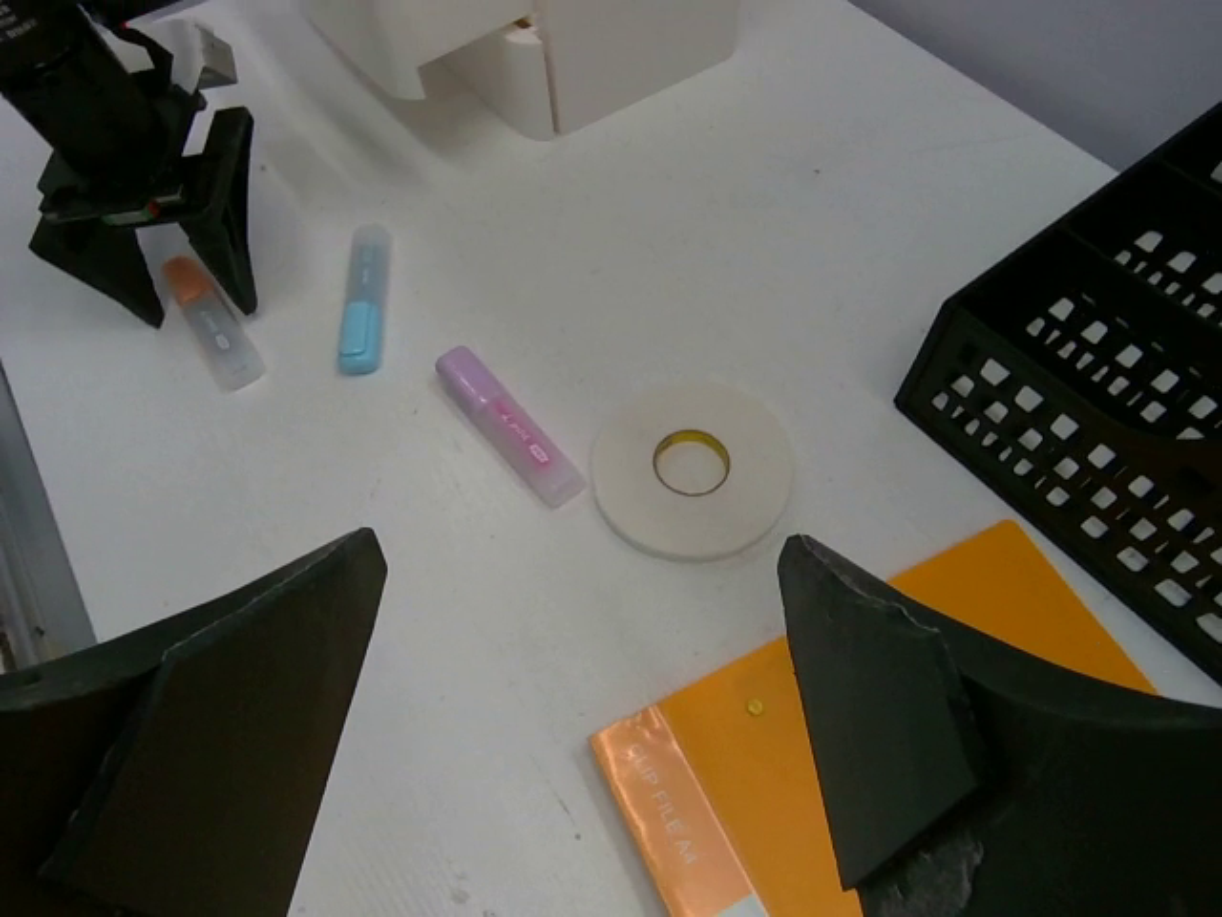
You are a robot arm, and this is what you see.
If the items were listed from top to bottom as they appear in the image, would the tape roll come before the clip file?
yes

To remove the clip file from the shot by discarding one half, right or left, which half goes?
right

